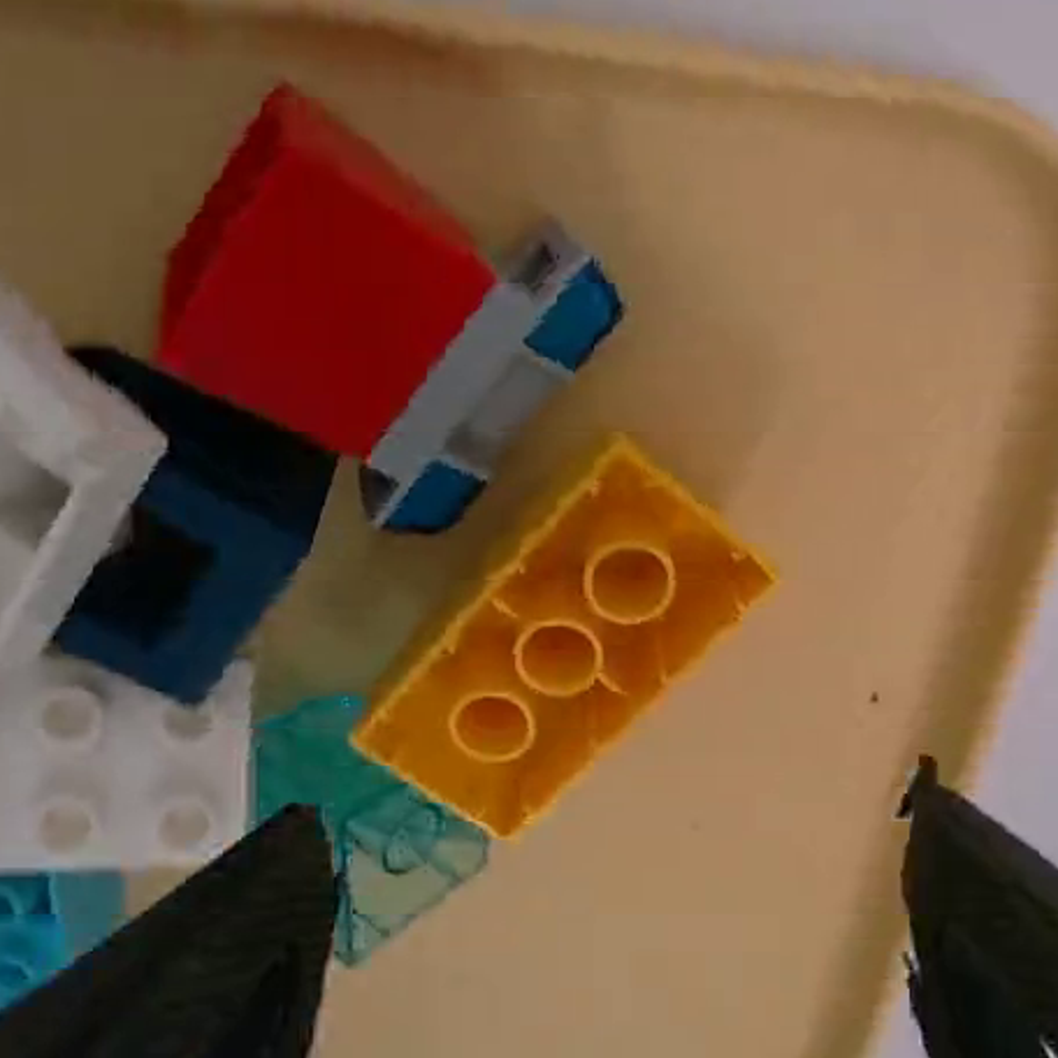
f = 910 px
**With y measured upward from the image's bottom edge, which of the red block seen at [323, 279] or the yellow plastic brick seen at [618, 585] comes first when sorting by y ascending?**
The yellow plastic brick.

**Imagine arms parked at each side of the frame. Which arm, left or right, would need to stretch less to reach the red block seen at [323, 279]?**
Left.

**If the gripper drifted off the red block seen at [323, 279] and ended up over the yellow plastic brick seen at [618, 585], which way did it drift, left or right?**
Right.

